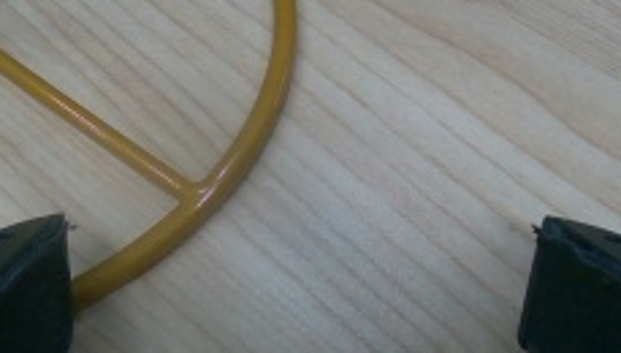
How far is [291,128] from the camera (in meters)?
0.154

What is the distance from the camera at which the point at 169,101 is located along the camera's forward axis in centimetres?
15.5

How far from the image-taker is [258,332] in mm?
129

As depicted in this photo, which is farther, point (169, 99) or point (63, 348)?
point (169, 99)

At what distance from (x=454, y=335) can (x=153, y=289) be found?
0.224 ft

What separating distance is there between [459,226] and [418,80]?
43 millimetres

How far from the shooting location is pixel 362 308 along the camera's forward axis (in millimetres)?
134

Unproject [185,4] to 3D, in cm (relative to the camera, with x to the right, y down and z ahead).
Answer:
(-3.6, -5.0, 17.2)

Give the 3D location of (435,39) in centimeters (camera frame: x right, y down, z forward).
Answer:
(3.4, -3.7, 17.1)

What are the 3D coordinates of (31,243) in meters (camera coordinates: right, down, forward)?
(-0.041, 0.010, 0.082)

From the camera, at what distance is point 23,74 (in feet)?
0.502

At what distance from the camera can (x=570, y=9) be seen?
18.0 centimetres

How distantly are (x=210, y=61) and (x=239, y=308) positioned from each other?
70 mm

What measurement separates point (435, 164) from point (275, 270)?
0.048m

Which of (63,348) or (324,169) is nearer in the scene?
(63,348)

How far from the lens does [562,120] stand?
0.160 meters

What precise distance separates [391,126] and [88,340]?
0.091 m

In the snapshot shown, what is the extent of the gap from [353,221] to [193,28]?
2.85 inches

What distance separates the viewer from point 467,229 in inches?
5.67

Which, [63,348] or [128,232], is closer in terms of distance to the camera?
[63,348]

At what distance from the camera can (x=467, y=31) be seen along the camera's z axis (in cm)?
17.4
